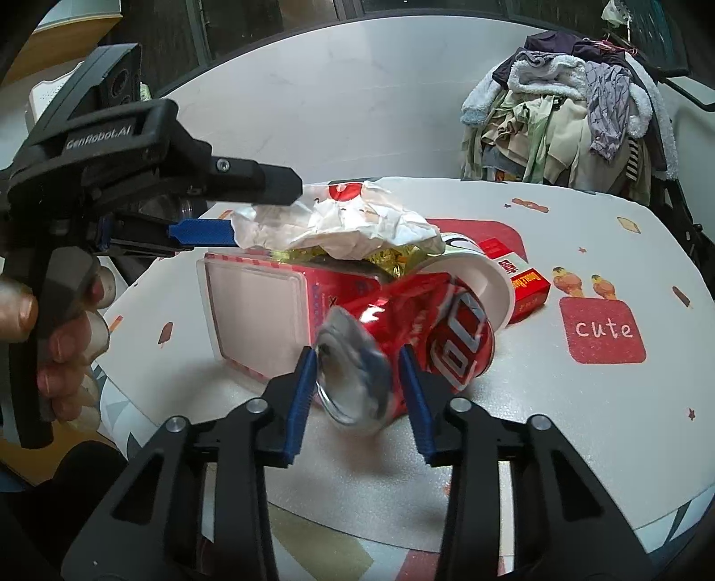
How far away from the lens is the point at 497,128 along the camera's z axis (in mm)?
701

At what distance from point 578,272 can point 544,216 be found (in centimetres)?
12.8

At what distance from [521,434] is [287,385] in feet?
0.259

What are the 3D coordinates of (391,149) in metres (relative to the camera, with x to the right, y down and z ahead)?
(0.139, -0.568, 1.045)

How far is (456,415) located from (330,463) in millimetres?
124

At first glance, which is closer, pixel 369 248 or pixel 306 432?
pixel 369 248

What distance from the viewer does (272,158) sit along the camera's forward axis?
3.588 feet

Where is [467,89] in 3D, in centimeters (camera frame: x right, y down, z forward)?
(43.7, -78.4, 82.9)

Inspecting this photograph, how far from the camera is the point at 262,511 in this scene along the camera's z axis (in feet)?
0.143

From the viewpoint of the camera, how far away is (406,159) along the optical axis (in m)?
1.062

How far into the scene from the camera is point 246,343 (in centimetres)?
19.8

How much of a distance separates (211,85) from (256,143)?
14.97 inches

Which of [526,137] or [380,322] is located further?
[526,137]

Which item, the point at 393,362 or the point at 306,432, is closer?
the point at 393,362

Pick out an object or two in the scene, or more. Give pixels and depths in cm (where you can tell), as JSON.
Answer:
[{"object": "small red box", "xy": [527, 290], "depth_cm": 20.0}, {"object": "white paper cup", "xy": [482, 272], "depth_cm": 16.2}, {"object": "crushed red cola can", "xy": [389, 317], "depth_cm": 12.2}, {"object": "white patterned table", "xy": [580, 393], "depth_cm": 14.2}, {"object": "clear plastic box", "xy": [255, 313]}]

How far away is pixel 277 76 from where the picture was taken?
2.780 ft

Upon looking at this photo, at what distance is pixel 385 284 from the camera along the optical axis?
13.4cm

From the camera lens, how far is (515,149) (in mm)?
602
